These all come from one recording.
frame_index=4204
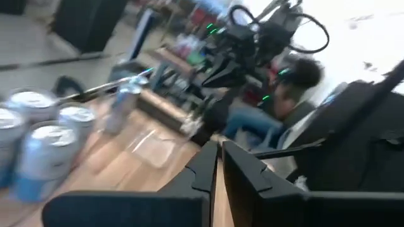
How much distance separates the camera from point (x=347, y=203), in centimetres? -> approximately 3 centimetres
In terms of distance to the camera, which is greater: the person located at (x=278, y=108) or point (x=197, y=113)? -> the person located at (x=278, y=108)
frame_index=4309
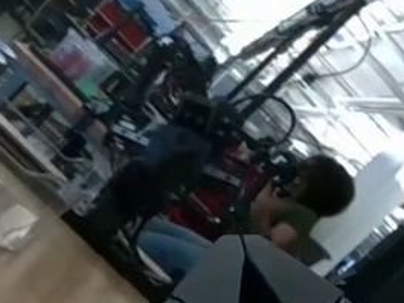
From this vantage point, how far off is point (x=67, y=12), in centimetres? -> approximately 497 centimetres
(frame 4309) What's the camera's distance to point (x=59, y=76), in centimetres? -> approximately 183 centimetres
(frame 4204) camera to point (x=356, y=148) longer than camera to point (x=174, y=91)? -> nope
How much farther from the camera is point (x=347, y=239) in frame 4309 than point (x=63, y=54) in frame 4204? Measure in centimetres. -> 260 centimetres
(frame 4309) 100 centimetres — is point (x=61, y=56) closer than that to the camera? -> nope
